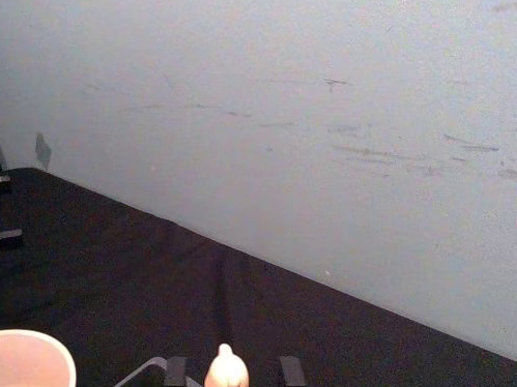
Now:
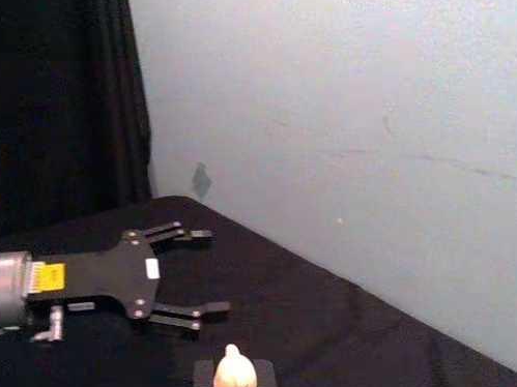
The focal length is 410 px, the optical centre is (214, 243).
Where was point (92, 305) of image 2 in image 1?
out of view
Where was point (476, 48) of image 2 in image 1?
[209, 13]
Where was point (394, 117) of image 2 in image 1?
[171, 73]
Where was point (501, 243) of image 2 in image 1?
[254, 167]
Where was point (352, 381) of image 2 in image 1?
[154, 290]
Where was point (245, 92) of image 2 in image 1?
[61, 60]
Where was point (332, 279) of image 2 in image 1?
[154, 220]
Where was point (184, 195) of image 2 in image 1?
[32, 165]
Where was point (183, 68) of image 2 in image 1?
[5, 39]
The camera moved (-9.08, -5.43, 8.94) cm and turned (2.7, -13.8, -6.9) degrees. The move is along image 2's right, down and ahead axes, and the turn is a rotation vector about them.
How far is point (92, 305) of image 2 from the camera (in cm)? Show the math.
Same point in image 1: out of view, so can't triangulate
Depth ≈ 30.6 cm
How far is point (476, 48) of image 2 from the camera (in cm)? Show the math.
Same point in image 1: (209, 13)
Lens distortion: small
With the camera's turn undone = (209, 13) rotated by (-2.7, 13.8, 6.9) degrees = (335, 37)
Disparity in x = 335 - 476 = -141 px
Pixels from centre = 335 - 214 = 121 px
Depth = (focal length · move right - pixels from centre · move ahead) / disparity = (410 · (-9.08) - 121 · 8.94) / (-141) = (-3722.8 - 1081.74) / (-141) = -4804.54 / (-141) = 34.1 cm
